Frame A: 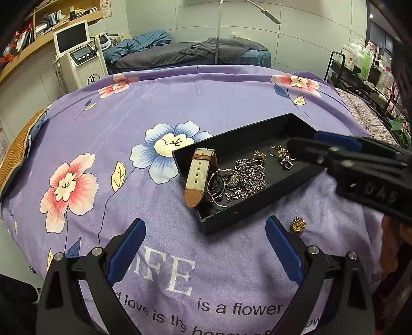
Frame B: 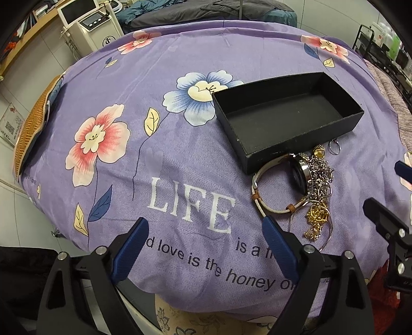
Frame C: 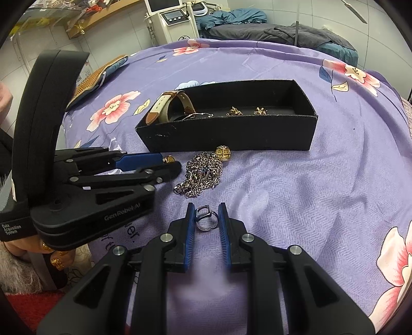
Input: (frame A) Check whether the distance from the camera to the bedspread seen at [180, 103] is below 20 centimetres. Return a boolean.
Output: false
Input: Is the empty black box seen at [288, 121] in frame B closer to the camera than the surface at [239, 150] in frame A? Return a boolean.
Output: true
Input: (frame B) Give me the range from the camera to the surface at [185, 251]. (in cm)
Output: 14.5 centimetres
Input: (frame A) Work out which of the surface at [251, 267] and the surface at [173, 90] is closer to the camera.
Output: the surface at [251, 267]
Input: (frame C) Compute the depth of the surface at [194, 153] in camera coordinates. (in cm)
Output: 18.0 centimetres
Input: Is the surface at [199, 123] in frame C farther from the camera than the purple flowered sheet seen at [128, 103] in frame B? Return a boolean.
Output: false
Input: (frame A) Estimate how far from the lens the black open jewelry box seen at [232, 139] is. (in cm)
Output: 20.1 centimetres
